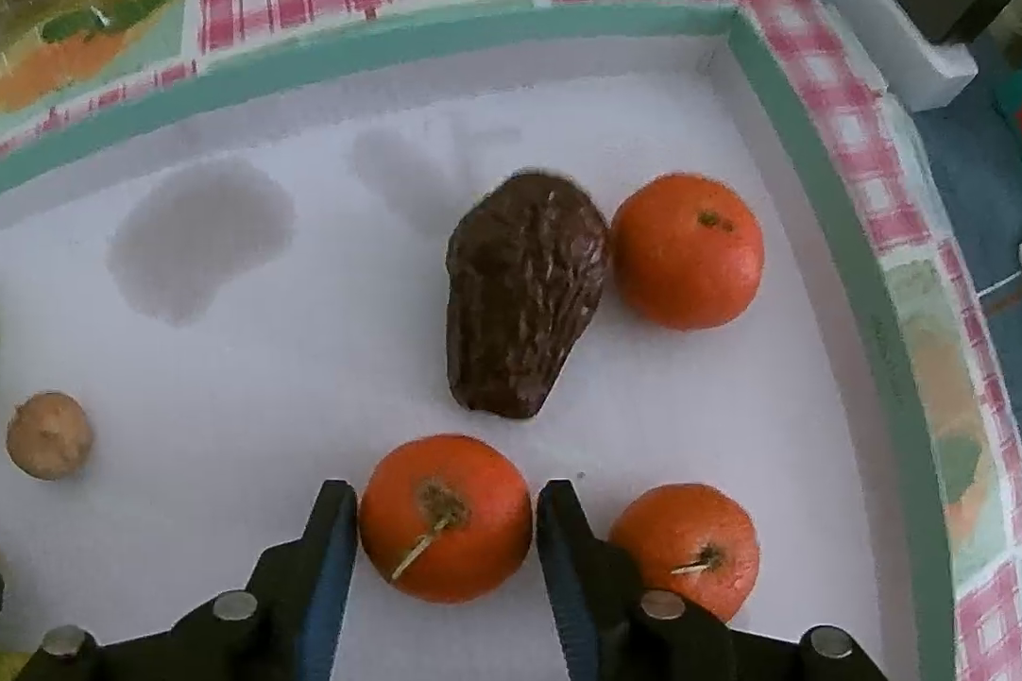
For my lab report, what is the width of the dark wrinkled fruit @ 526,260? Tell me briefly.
That'd be about 3.3 cm.

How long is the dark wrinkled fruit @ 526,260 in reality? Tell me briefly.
5.4 cm end to end.

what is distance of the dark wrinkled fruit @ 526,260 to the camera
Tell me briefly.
11.9 cm from the camera.

